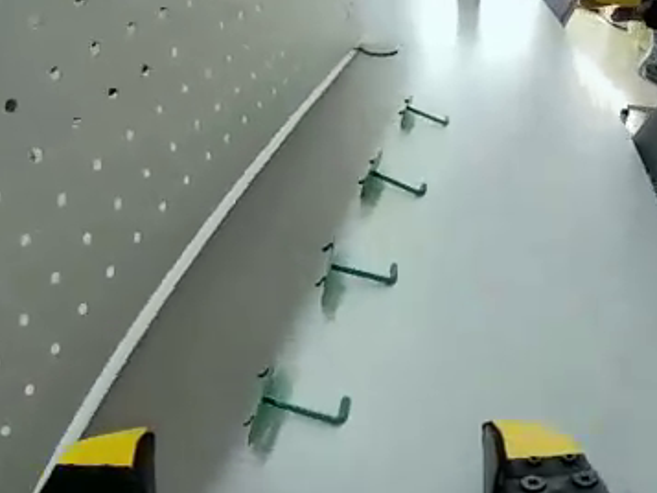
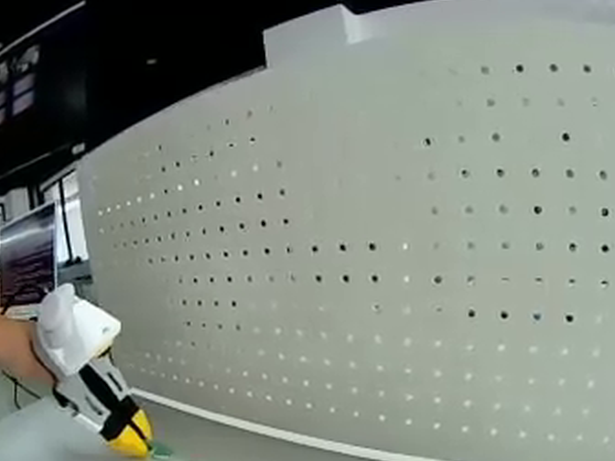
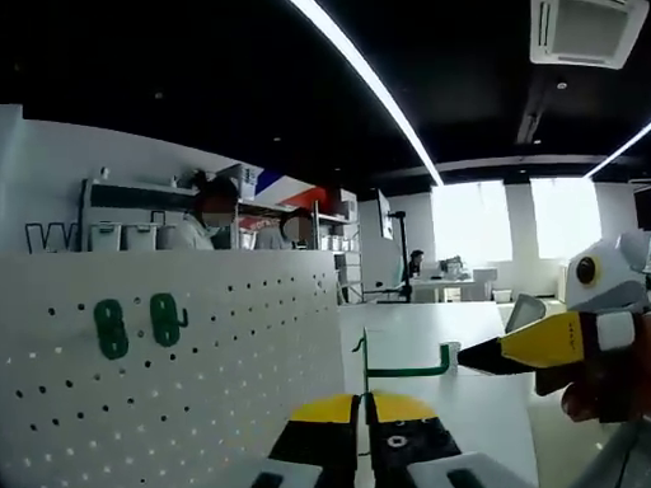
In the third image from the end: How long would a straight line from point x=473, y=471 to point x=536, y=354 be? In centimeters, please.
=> approx. 7.4 cm
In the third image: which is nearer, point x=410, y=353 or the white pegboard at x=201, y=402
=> the white pegboard at x=201, y=402
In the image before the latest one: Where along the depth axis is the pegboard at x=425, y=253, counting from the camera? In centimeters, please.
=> approx. 28.5 cm
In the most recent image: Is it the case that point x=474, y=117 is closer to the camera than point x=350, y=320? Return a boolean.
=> false
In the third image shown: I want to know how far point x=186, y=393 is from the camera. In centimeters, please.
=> approx. 19.1 cm
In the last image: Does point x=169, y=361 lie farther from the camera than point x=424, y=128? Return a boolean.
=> false
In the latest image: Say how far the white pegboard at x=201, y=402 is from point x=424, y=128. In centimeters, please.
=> approx. 424.6 cm
